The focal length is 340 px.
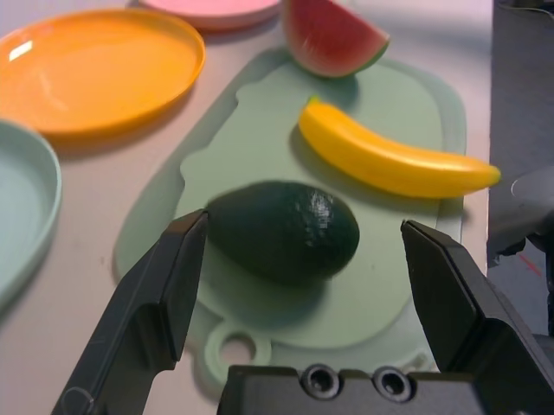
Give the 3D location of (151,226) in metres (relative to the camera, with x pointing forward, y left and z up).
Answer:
(0.234, 0.085, -0.011)

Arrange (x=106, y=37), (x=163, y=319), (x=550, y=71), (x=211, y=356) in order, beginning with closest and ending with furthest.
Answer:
(x=163, y=319) → (x=211, y=356) → (x=106, y=37) → (x=550, y=71)

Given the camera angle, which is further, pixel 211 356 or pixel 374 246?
pixel 374 246

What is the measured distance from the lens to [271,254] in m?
0.17

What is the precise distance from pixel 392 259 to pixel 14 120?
1.027ft

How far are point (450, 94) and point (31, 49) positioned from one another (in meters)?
0.41

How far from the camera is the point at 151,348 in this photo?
84 mm

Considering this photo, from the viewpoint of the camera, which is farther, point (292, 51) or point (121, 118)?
point (292, 51)

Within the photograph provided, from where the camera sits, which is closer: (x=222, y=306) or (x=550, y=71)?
(x=222, y=306)

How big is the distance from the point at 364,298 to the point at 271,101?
19.9 centimetres

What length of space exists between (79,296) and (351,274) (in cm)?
16.6

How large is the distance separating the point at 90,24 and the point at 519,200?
0.56m

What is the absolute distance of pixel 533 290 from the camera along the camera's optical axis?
953 millimetres

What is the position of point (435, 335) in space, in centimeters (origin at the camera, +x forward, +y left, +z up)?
(9.7, -4.6, -3.6)

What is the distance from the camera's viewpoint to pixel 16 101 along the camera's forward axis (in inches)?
11.58

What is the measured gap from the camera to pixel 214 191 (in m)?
0.25

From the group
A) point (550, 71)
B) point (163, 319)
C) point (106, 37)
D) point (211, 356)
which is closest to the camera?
point (163, 319)

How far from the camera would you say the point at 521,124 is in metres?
1.37

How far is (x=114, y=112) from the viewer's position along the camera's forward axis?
296 millimetres

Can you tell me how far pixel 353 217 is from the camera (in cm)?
17.7

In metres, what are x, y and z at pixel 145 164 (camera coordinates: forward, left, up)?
(0.268, 0.102, 0.035)

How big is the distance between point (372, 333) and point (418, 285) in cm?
9.4

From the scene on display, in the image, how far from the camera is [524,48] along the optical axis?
5.629ft
